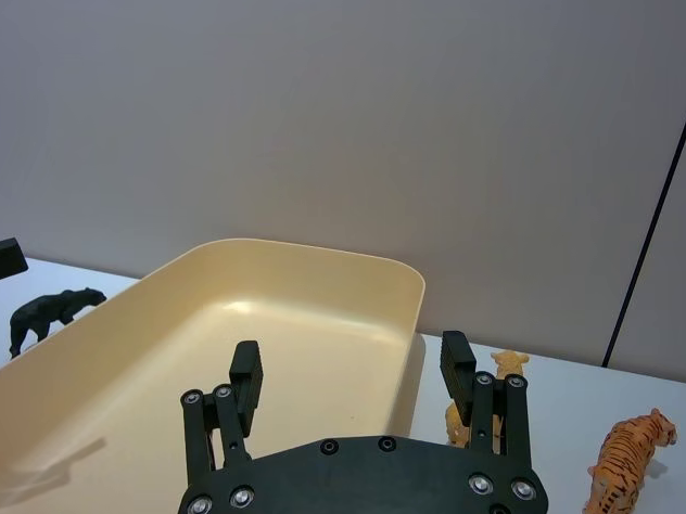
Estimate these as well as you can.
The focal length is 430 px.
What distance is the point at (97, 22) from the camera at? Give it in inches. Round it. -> 17 inches
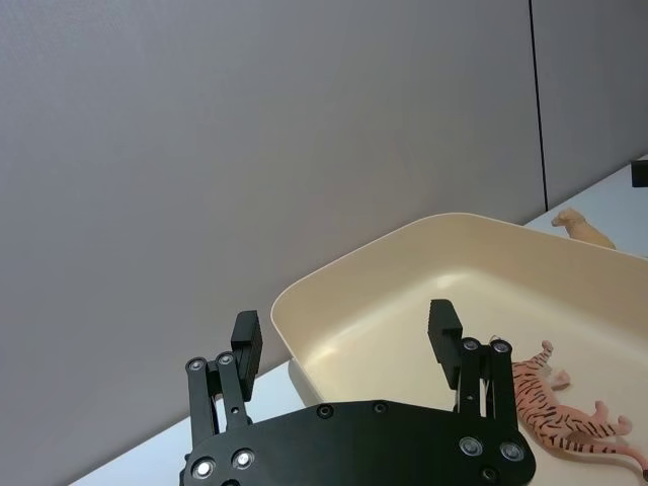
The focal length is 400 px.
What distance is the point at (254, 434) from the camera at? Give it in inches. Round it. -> 5 inches
